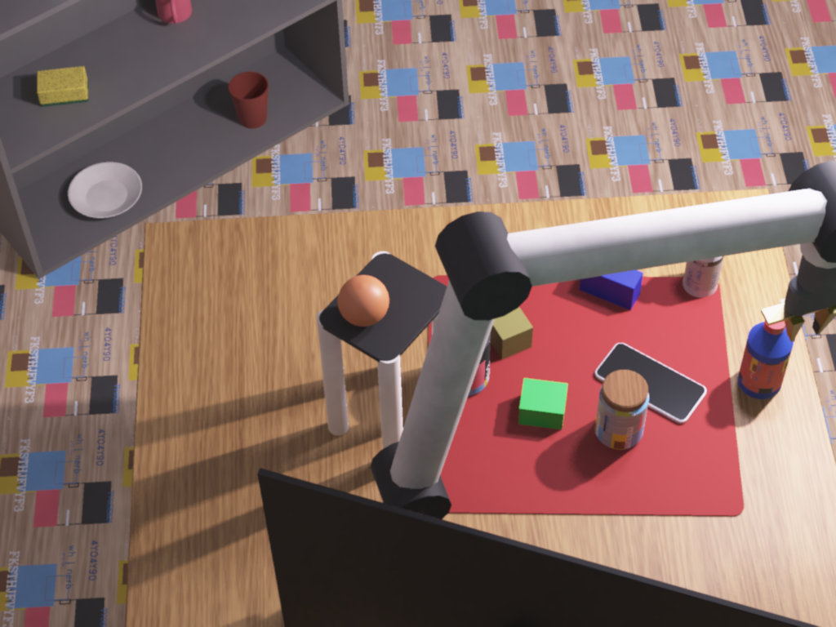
<question>what is distance of the spot at pixel (x=336, y=417) to the camera
[A] 4.67 m [B] 2.35 m [C] 1.18 m</question>
<answer>[B] 2.35 m</answer>
<question>how far away is the cube @ (x=511, y=334) from the camera in this shot
[A] 4.58 m [B] 16.21 m [C] 8.61 m [D] 2.43 m</question>
<answer>[D] 2.43 m</answer>
<question>What's the camera's distance to the bottle @ (x=765, y=360)?
[A] 1.50 m [B] 2.34 m</question>
<answer>[B] 2.34 m</answer>
<question>how far between the bottle @ (x=765, y=360) and the spot at pixel (x=672, y=388)
[A] 0.08 m [B] 0.04 m [C] 0.15 m [D] 0.28 m</question>
<answer>[C] 0.15 m</answer>
<question>Which is farther out, the phone @ (x=660, y=380) or the spot at pixel (x=117, y=387)?
[A] the phone @ (x=660, y=380) [B] the spot at pixel (x=117, y=387)</question>
<answer>[B] the spot at pixel (x=117, y=387)</answer>
<question>Would you say the spot at pixel (x=547, y=404) sits under 3 m away from the camera?
[A] Yes [B] No</question>
<answer>[A] Yes</answer>
